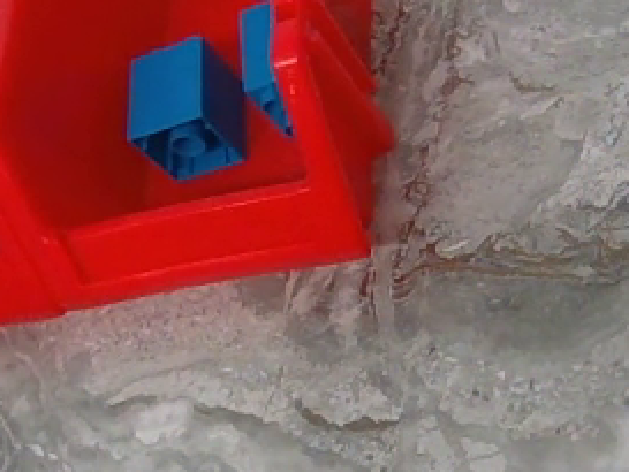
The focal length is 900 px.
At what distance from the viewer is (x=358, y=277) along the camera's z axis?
32.3 centimetres

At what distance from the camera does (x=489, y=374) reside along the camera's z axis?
283 millimetres

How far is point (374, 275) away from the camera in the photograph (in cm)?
32.0

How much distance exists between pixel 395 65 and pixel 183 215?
0.353ft

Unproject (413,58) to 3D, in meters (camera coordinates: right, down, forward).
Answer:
(0.039, -0.068, 0.355)

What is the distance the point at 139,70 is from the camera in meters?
0.365

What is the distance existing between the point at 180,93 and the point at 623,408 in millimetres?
198

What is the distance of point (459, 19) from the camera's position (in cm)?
35.2

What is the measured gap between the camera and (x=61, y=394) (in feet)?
1.197

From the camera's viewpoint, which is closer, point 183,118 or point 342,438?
point 342,438

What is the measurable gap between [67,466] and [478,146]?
0.193m

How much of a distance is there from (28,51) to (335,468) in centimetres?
17.9

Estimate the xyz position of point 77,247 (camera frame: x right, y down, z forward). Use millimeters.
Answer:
(-79, 5, 326)

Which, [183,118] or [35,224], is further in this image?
[183,118]

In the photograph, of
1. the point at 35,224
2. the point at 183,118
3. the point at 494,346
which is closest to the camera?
the point at 494,346

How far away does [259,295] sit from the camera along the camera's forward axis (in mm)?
340

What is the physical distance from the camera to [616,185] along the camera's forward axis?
290mm

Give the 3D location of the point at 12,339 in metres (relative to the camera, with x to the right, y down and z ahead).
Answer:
(-0.121, 0.043, 0.390)

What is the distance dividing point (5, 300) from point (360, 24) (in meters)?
0.165

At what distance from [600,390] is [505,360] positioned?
0.108 feet

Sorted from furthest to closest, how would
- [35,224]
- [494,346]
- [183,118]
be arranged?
[183,118]
[35,224]
[494,346]

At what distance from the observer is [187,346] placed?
34.5 centimetres
